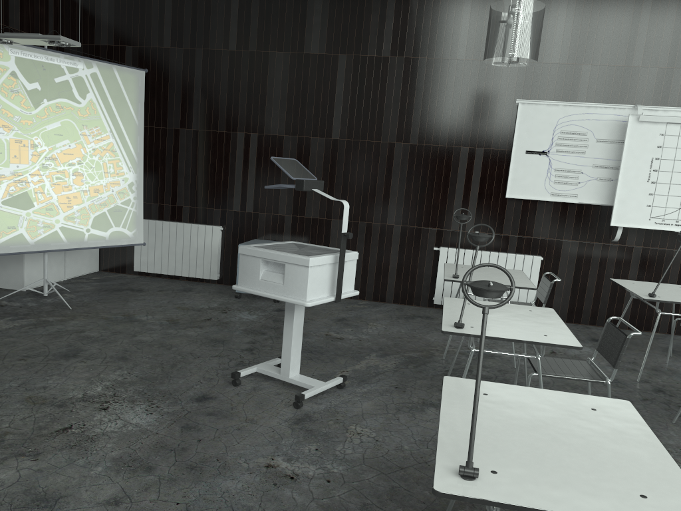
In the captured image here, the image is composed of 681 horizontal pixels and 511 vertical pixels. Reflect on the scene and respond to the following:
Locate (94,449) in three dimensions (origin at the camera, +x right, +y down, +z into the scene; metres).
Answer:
(-1.21, 0.95, 2.90)

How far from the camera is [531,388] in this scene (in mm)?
2297

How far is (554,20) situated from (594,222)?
206 cm

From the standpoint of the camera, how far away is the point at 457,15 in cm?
606

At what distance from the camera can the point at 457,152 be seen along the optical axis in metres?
6.20

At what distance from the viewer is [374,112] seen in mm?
6308

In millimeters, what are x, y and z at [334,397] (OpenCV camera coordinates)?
(-40, 908, 3773)

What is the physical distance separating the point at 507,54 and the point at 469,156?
2.30 meters

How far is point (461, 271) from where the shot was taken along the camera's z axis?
5.01 metres

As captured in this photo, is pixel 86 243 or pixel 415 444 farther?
pixel 86 243

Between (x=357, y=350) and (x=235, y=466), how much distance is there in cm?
206

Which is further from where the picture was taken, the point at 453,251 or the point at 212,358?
the point at 453,251

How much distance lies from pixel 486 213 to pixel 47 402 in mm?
4483

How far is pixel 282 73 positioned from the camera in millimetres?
6444

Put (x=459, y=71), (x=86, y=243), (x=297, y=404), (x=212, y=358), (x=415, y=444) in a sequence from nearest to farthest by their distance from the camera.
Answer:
(x=415, y=444)
(x=297, y=404)
(x=212, y=358)
(x=86, y=243)
(x=459, y=71)

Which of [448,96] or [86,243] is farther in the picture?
[448,96]

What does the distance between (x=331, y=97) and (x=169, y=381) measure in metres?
3.73

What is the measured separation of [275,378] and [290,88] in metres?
3.60

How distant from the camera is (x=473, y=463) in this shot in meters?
1.67

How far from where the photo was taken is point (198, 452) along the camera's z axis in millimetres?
2955

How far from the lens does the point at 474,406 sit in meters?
1.62

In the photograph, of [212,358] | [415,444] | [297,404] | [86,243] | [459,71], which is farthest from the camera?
[459,71]

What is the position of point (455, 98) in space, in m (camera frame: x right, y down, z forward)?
(1.20, -1.64, 6.14)
